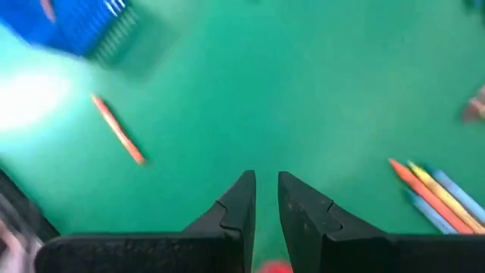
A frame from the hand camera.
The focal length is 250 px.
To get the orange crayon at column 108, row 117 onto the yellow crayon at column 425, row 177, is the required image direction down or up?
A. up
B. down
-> B
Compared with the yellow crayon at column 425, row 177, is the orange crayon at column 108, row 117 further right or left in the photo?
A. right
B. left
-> B
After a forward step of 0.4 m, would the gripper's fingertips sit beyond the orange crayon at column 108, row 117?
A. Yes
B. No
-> A
